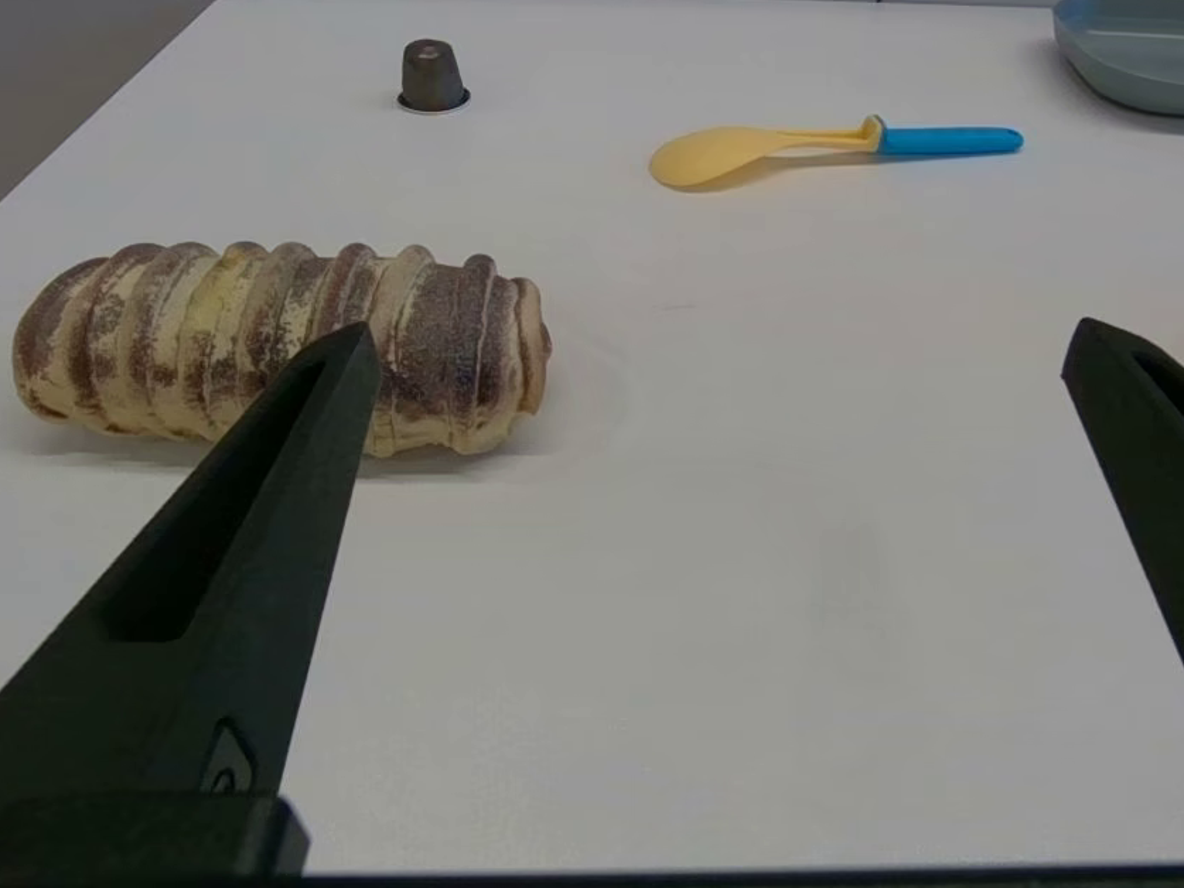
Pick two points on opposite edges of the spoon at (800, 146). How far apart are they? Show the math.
Real span ≈ 15.4 cm
Edge pixels: (650, 163), (978, 127)
Span in pixels = sqrt((978 - 650)^2 + (163 - 127)^2) = 330 px
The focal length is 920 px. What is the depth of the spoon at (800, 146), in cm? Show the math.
Depth = focal length * real span / span in pixels = 920 * 15.4 / 330 = 42.9 cm
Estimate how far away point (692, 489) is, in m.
0.26
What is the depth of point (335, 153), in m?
0.41
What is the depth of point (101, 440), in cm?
26.7
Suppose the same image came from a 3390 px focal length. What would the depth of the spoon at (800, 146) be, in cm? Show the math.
Depth = focal length * real span / span in pixels = 3390 * 15.4 / 330 = 158.2 cm
